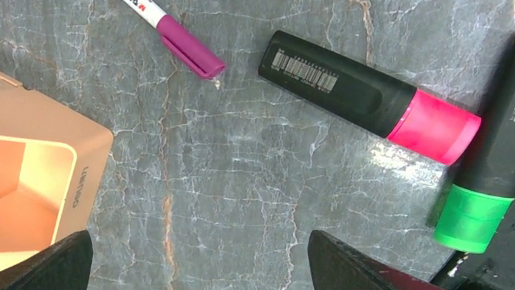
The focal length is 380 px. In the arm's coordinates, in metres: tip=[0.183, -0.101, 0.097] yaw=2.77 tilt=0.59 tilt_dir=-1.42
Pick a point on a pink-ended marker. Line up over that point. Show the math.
Pink-ended marker: pixel (181, 43)
Spot straight below the gripper: (247, 170)
Offset right in the image: about -0.036 m
Offset up in the image: about 0.072 m
Image right, in the arm's axes = (cos(yaw), sin(yaw)) = (cos(2.77), sin(2.77)) = (-0.932, 0.363)
Image up, in the arm's axes = (-sin(yaw), cos(yaw)) = (-0.363, -0.932)
Move = offset right * image right + offset up * image up = -0.036 * (-0.932, 0.363) + 0.072 * (-0.363, -0.932) = (0.007, -0.080) m
Goal = tip + move = (0.183, -0.101) + (0.007, -0.080) = (0.190, -0.181) m
Distance to move = sqrt(0.007^2 + (-0.080)^2) = 0.080 m
Lined up already (within 0.02 m)? 0.080 >= 0.02, so no
